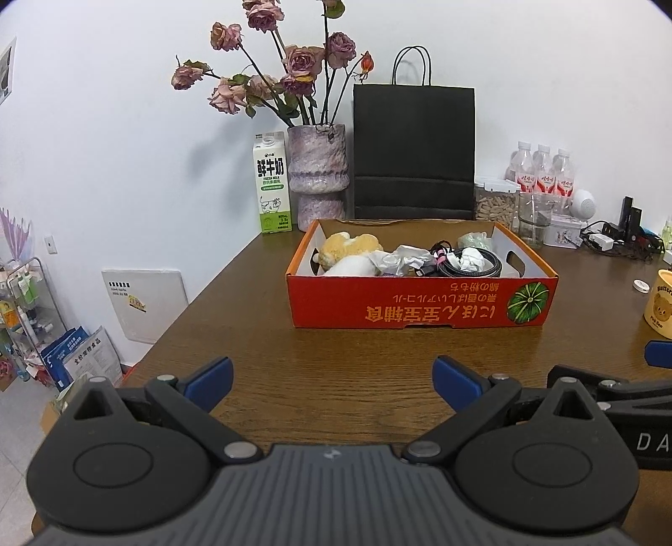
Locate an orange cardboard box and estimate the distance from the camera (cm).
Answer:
(420, 305), 34.1 cm

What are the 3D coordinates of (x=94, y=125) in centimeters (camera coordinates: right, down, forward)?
(-82.2, -53.6, 74.2)

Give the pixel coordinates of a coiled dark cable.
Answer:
(496, 266)

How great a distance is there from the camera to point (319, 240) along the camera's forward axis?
1.674 ft

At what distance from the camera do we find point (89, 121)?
73.5cm

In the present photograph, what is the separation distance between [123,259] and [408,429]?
1.121m

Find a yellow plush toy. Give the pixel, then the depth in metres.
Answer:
[349,248], 0.425 metres

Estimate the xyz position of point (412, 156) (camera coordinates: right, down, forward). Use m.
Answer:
(0.162, -0.257, 0.593)

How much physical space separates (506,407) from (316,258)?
40.6 centimetres

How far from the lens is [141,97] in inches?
27.32

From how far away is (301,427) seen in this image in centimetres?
24.6

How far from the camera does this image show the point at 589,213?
0.597 meters

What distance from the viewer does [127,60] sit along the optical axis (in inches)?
24.92

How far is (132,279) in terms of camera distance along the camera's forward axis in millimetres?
983

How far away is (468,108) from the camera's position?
0.515 meters

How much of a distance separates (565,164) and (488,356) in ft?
2.061

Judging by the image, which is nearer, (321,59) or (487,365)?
(487,365)

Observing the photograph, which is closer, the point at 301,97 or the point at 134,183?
the point at 301,97

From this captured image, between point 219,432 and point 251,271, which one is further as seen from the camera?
point 251,271

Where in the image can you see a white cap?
(641, 286)

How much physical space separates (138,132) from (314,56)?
0.637 meters
